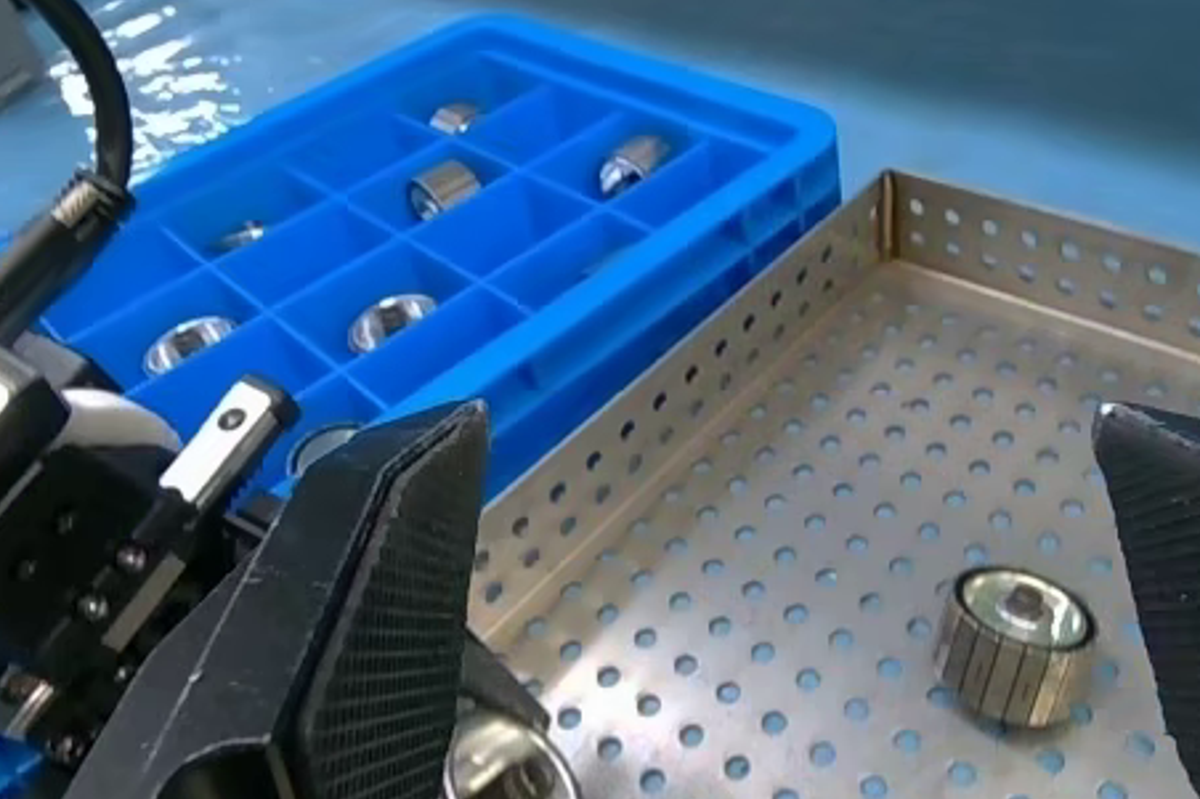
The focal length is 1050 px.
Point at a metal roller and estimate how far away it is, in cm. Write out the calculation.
Pixel: (1015, 641)
Edges: (941, 629), (1090, 666)
Span in the image = √((1090 − 941)² + (666 − 629)²) = 154 px
Real span ≈ 3.4 cm
Depth = focal length × real span ÷ span in the image = 1050 × 3.4 ÷ 154 = 23.2 cm
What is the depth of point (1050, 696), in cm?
23.6
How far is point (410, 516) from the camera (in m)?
0.080
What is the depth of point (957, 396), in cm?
32.2
